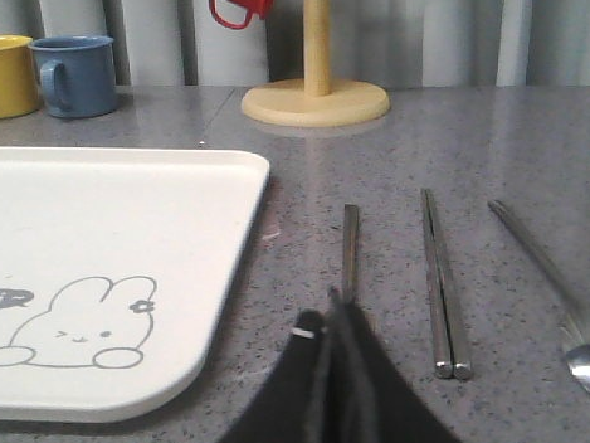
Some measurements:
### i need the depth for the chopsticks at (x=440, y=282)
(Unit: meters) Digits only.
0.311

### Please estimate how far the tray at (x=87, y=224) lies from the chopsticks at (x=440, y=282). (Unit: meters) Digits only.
0.212

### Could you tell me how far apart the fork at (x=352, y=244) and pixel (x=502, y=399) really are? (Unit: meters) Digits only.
0.131

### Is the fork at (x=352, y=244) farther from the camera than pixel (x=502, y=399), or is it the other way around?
fork at (x=352, y=244)

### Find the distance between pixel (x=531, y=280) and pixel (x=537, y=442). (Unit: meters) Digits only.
0.111

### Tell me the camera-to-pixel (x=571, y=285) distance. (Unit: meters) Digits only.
0.309

